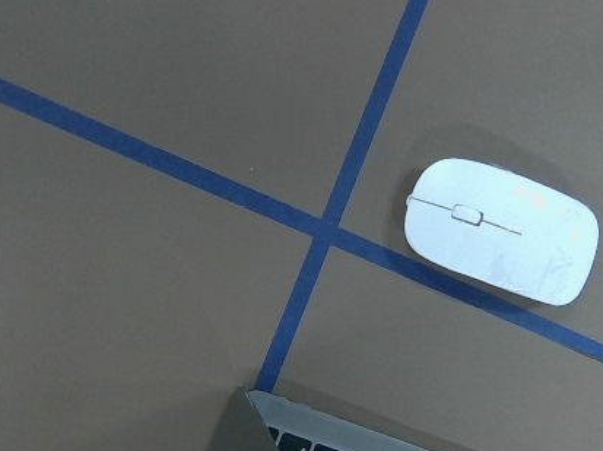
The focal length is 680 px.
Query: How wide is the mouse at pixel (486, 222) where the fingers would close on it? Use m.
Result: 0.058 metres.
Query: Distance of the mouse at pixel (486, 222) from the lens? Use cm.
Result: 34.7 centimetres.
